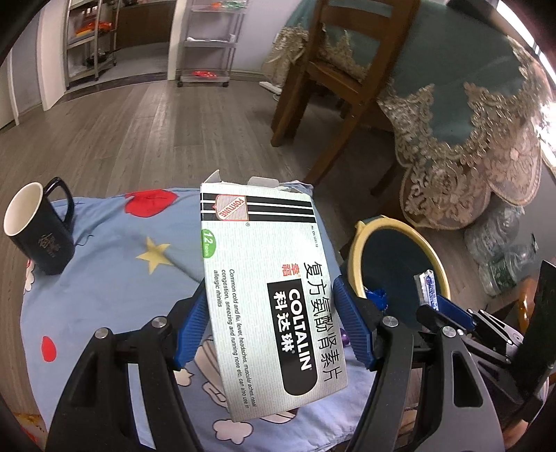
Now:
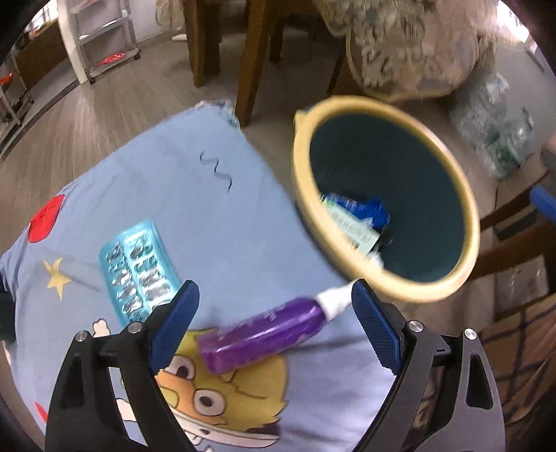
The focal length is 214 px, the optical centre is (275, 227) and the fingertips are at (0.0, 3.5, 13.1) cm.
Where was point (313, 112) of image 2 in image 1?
[372, 225]
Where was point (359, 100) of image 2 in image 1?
[400, 222]
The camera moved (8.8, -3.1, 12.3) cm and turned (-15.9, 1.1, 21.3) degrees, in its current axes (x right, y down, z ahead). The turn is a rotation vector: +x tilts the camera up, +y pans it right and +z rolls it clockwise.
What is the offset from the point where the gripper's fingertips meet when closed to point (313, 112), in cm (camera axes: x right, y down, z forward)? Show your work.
Match in image 1: (372, 225)
Lens distortion: too large to triangulate
Depth ≈ 20.7 cm
Right of the camera ≈ 4.2 cm
Down from the camera ≈ -12.5 cm
From the fingertips = (right, down, depth) - fingertips = (4.2, -12.5, 20.7) - (0.0, 3.5, 13.1) = (4.2, -16.0, 7.6) cm
Between the fingers? no
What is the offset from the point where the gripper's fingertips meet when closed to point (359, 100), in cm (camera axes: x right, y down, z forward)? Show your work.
Match in image 1: (400, 222)
Lens distortion: too large to triangulate
Depth ≈ 23.3 cm
Right of the camera ≈ 11.3 cm
Down from the camera ≈ -17.0 cm
From the fingertips = (right, down, depth) - fingertips = (11.3, -17.0, 23.3) - (0.0, 3.5, 13.1) = (11.3, -20.5, 10.2) cm
Between the fingers? no
